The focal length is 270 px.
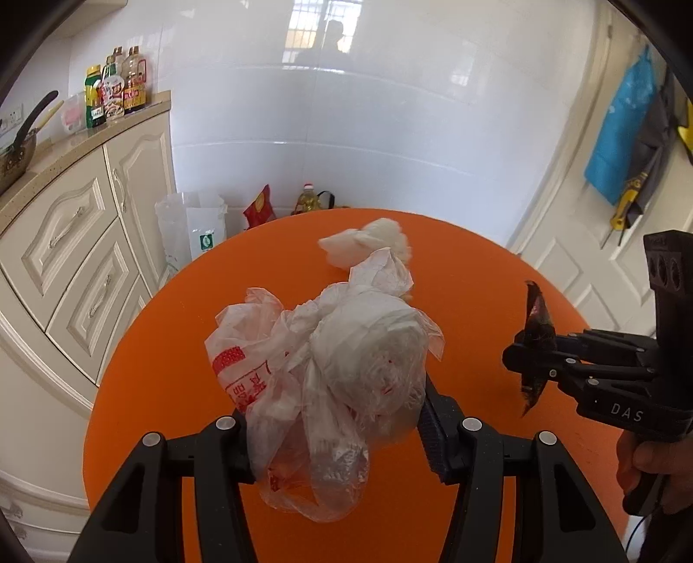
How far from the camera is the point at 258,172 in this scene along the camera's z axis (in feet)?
2.722

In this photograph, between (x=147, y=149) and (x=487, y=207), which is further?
(x=487, y=207)

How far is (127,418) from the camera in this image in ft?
0.473

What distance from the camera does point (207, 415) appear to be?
0.540 ft

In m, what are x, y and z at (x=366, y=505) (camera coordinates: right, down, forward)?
(0.013, 0.138, 0.146)

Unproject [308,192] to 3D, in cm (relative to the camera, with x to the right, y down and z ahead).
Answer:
(-13.5, -37.5, 90.6)

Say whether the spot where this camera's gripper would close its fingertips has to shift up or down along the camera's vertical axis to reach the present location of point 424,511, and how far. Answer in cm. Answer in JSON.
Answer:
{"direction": "down", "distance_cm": 11.6}

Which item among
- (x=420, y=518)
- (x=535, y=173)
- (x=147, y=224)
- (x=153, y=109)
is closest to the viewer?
(x=420, y=518)

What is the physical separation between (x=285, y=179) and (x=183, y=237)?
413 mm

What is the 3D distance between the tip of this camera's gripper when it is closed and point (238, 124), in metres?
0.864

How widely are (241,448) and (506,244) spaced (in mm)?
1550

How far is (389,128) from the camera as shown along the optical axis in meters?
0.775

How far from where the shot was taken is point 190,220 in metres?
0.788

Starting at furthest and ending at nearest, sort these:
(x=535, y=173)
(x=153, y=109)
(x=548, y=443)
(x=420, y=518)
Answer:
(x=535, y=173) → (x=153, y=109) → (x=420, y=518) → (x=548, y=443)

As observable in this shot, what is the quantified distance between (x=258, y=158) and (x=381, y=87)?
1.512 feet

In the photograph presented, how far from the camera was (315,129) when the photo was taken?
0.749m

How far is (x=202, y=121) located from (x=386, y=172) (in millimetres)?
662

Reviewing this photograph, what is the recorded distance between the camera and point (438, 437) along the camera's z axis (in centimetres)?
7.5

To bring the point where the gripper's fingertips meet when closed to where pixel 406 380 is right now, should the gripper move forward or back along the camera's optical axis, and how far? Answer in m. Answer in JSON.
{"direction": "back", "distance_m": 0.042}

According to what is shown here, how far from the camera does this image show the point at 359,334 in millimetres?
83

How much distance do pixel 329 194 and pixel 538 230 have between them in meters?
0.988

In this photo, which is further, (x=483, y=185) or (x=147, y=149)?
(x=483, y=185)

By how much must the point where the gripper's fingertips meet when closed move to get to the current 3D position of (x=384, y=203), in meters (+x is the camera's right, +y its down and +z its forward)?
(0.147, -0.411, 0.892)

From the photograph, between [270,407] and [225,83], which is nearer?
[270,407]

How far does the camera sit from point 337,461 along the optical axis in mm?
76

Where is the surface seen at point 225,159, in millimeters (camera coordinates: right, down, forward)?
(-403, -463, 761)

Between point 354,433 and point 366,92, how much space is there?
2.943 feet
